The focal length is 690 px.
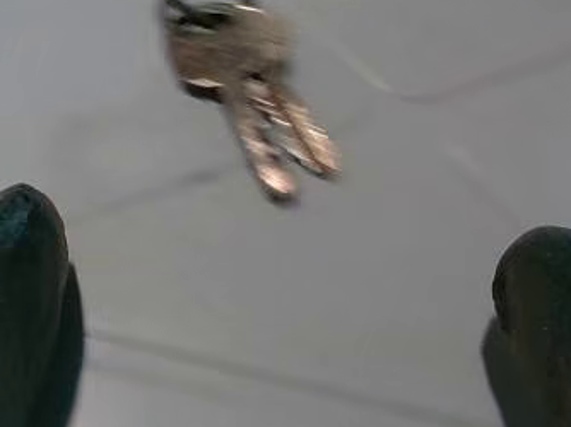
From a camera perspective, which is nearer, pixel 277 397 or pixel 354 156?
pixel 277 397

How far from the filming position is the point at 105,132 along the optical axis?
0.123m

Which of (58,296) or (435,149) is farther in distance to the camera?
(435,149)

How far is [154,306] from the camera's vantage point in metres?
0.104

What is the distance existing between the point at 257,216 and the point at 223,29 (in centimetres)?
4.8

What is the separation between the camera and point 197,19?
145mm

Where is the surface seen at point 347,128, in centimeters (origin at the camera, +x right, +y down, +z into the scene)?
(1.2, -1.6, 13.5)

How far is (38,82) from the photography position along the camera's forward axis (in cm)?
12.7

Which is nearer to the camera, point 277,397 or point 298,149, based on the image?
point 277,397

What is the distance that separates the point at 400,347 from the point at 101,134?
0.063m

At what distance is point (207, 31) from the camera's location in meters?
0.143

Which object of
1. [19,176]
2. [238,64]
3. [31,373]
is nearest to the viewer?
[31,373]

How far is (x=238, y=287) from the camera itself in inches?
4.27

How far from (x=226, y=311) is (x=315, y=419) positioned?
2.1 centimetres

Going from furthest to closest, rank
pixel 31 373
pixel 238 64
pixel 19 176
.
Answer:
pixel 238 64 → pixel 19 176 → pixel 31 373

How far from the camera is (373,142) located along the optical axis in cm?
13.5

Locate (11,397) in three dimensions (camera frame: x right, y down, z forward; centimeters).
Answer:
(-3.1, 2.1, 7.5)

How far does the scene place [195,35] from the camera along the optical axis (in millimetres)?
142

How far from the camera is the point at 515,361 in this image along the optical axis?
0.358 feet

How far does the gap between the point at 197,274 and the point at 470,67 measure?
0.083 metres

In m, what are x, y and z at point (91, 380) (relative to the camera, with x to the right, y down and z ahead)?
(-0.027, 0.023, 0.094)

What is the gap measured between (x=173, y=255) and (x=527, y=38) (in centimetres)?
10.5

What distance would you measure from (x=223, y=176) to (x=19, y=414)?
2.23 inches
